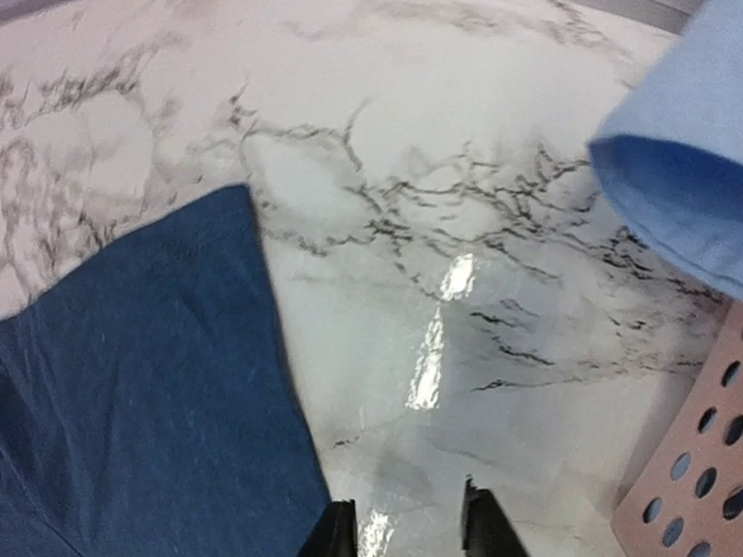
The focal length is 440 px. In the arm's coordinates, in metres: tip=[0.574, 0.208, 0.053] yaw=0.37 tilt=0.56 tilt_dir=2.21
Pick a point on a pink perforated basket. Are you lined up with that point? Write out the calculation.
Pink perforated basket: at (691, 526)
Spot straight below the gripper: (417, 471)
Gap right in the image: about 0.070 m
Gap up in the image: about -0.004 m
Image right, in the arm's axes = (cos(yaw), sin(yaw)) = (cos(0.37), sin(0.37)) = (0.932, 0.362)
Image up, in the arm's axes = (-sin(yaw), cos(yaw)) = (-0.362, 0.932)
Move = gap right * image right + gap up * image up = 0.070 * (0.932, 0.362) + (-0.004) * (-0.362, 0.932) = (0.067, 0.022) m
Goal = tip + move = (0.574, 0.208) + (0.067, 0.022) = (0.641, 0.230) m
Distance to move = sqrt(0.067^2 + 0.022^2) = 0.071 m
Lined up (within 0.02 m)? 0.071 >= 0.02, so no
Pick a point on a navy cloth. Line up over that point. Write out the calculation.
Navy cloth: at (161, 478)
Spot straight below the gripper: (417, 471)
Gap right in the image: about -0.101 m
Gap up in the image: about -0.014 m
Image right, in the arm's axes = (cos(yaw), sin(yaw)) = (cos(0.37), sin(0.37)) = (0.932, 0.362)
Image up, in the arm's axes = (-sin(yaw), cos(yaw)) = (-0.362, 0.932)
Move = gap right * image right + gap up * image up = -0.101 * (0.932, 0.362) + (-0.014) * (-0.362, 0.932) = (-0.089, -0.050) m
Goal = tip + move = (0.574, 0.208) + (-0.089, -0.050) = (0.485, 0.158) m
Distance to move = sqrt((-0.089)^2 + (-0.050)^2) = 0.102 m
Lined up already (within 0.02 m)? 0.102 >= 0.02, so no
